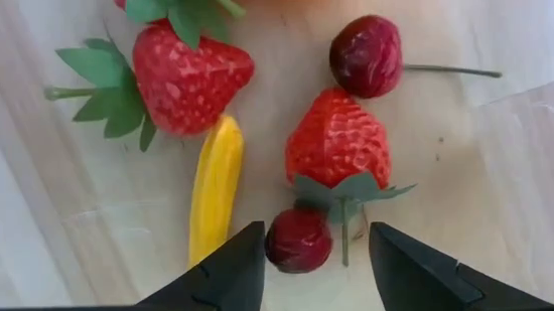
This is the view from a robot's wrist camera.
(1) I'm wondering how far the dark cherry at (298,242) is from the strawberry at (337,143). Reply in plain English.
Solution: I'd say 0.032 m.
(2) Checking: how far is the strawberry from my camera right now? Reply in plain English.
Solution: It's 0.088 m away.
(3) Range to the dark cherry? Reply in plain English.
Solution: 0.099 m from the camera.
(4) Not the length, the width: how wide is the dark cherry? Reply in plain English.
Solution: I'd estimate 0.021 m.
